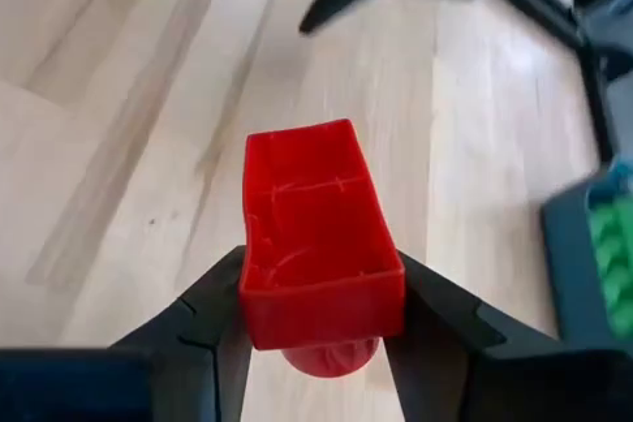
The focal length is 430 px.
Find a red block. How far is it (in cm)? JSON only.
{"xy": [321, 246], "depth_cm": 8.9}
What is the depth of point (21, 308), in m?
0.207
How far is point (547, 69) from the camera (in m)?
0.596
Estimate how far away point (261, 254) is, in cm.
9.0
